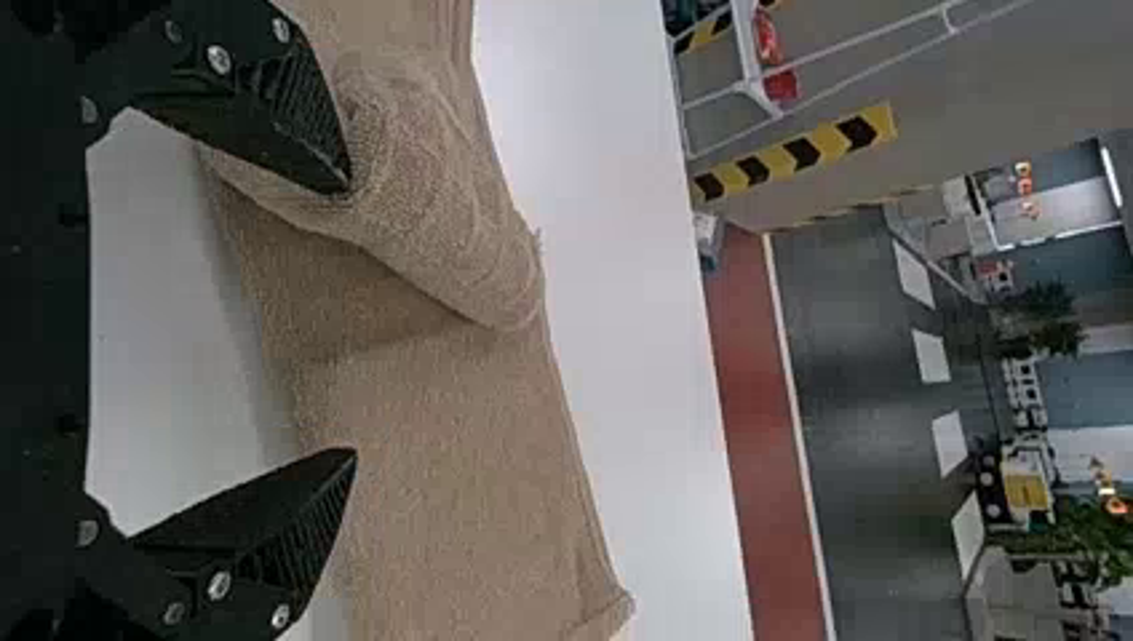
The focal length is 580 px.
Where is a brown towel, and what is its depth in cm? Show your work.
Pixel: (426, 356)
Endpoints: (273, 369), (541, 295)
Apparent size = √((541 − 273)² + (369 − 295)²) = 278 px
Real size ≈ 14.5 cm
Depth = focal length × real size / apparent size = 580 × 14.5 / 278 = 30.3 cm
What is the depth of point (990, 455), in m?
7.281
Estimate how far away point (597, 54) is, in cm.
49.4
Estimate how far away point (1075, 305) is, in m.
7.403
